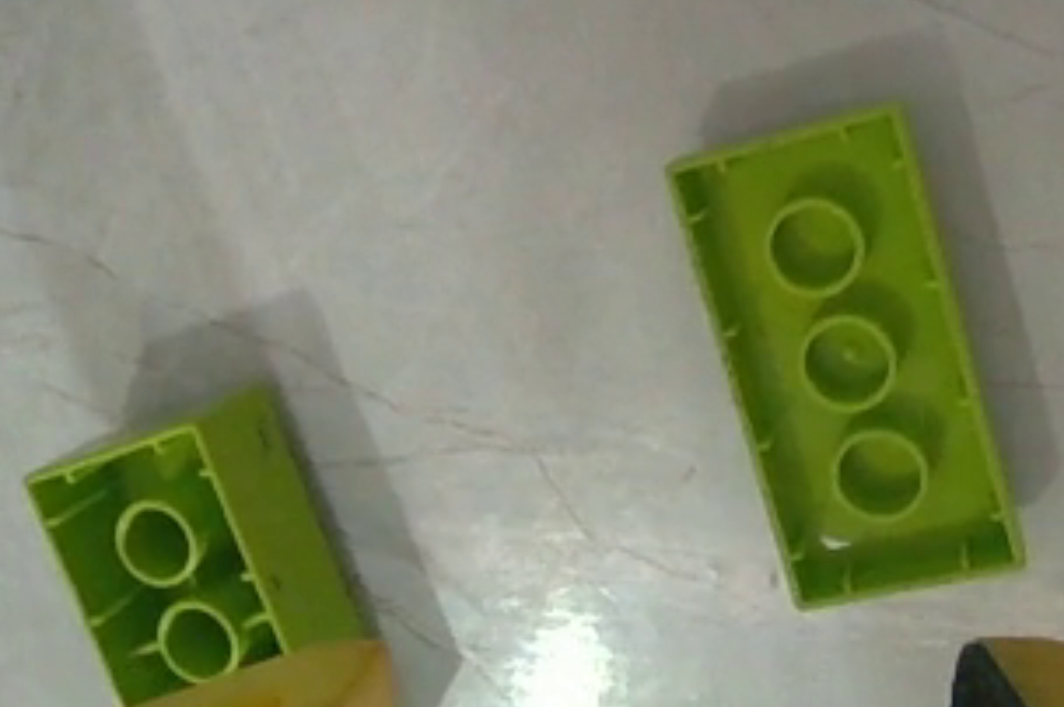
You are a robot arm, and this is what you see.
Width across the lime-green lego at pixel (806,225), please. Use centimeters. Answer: Just about 3.1 cm.
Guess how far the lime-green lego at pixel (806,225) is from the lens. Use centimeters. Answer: I'd estimate 18.3 cm.
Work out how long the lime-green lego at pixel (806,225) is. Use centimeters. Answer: I'd say 6.4 cm.
